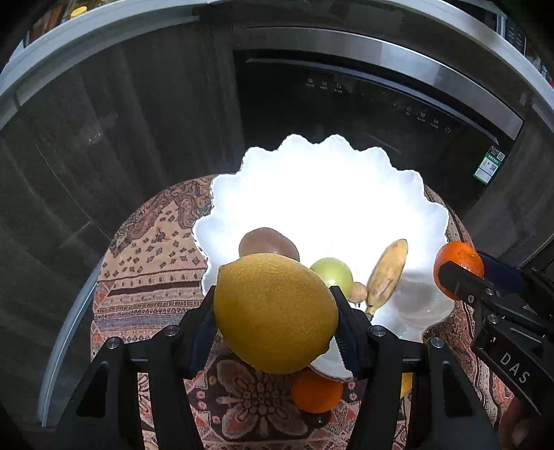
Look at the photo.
Q1. Would the spot at 162,104 be farther from the viewpoint than the spot at 421,259? True or false?
A1. True.

Q2. Checking: how far is the spot at 281,69 from the spot at 129,223 (cm)? Roughly is fine.
A2. 39

Q3. Could you estimate how much farther the spot at 129,223 is from the camera than the spot at 285,242 (cm)? Roughly is fine.
A3. 8

Q4. Estimate depth: the spot at 246,79. (Unit: cm) Roughly is fine.
A4. 37

Q5. depth of the spot at 281,69
(Unit: cm) Roughly is fine.
A5. 32

